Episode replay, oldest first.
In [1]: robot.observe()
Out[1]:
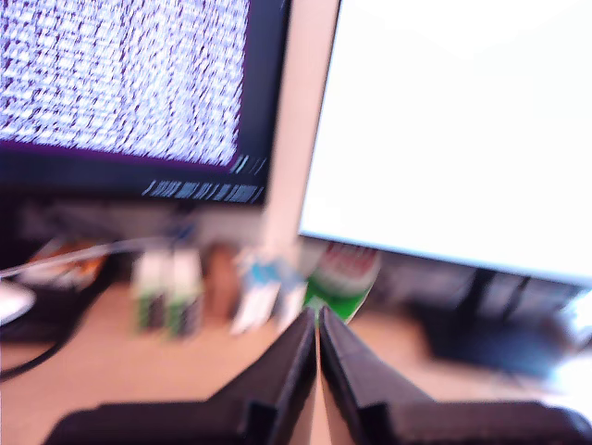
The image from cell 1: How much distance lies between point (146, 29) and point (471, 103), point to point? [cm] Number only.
35.9
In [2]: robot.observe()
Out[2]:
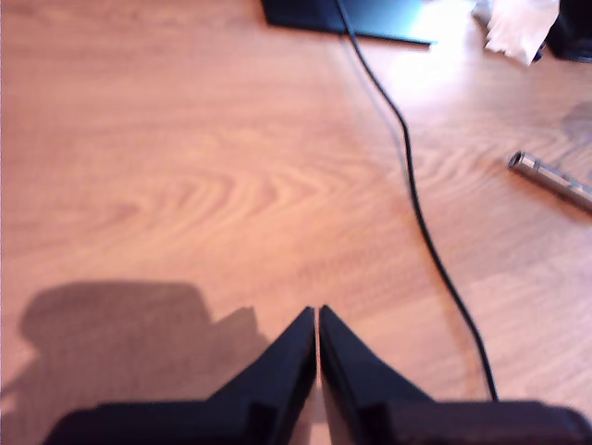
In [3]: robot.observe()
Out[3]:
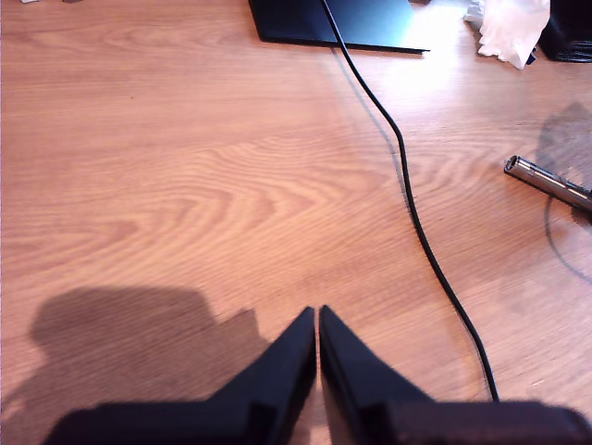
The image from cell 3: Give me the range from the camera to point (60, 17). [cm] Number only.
31.2
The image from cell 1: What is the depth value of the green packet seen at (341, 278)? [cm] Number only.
59.7
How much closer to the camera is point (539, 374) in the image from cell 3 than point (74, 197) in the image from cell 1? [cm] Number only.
16.1
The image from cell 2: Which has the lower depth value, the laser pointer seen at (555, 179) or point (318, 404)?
point (318, 404)
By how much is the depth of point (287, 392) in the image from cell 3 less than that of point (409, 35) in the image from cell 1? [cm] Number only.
38.4
